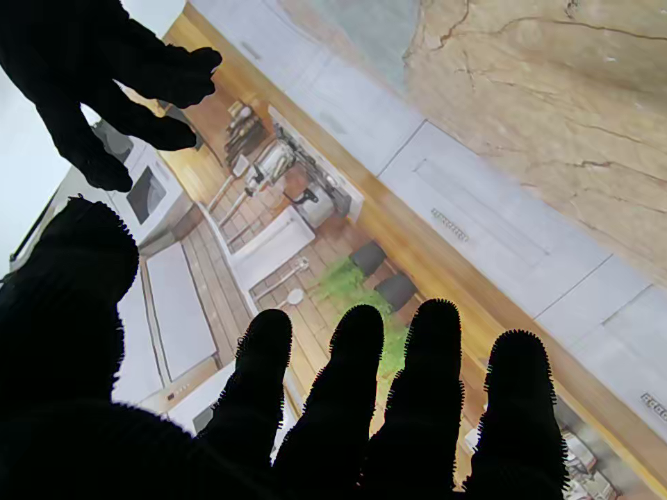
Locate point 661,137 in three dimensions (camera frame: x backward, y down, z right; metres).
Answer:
(-0.262, -0.073, 0.214)

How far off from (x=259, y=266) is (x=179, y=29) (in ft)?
2.533

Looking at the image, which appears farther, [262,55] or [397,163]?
[262,55]

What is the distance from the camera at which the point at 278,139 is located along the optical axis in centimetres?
83.7

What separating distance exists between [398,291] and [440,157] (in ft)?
0.765

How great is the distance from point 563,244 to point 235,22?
937 mm

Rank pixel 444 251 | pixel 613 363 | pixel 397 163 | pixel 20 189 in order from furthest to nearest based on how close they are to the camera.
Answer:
pixel 20 189
pixel 397 163
pixel 444 251
pixel 613 363

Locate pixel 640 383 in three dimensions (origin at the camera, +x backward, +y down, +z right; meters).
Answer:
(-0.427, 0.147, 0.335)

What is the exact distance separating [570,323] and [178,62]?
1.652ft

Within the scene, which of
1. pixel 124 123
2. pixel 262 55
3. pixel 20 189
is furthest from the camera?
pixel 20 189

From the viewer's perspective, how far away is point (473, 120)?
1.635 feet

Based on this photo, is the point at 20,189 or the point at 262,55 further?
the point at 20,189

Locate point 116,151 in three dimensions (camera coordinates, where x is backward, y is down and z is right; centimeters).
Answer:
(-109.9, -29.4, -64.6)

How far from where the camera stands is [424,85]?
54.5 cm

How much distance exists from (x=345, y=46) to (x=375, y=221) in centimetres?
33.3

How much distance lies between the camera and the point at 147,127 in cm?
26.4

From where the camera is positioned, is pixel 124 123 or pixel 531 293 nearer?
pixel 124 123

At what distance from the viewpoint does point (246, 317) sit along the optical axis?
26.97 inches

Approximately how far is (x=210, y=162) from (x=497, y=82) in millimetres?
702

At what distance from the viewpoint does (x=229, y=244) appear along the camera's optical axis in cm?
81.0

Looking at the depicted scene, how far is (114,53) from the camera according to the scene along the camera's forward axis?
251mm

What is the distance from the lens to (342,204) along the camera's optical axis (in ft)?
2.382

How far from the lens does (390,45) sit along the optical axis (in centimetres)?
53.5
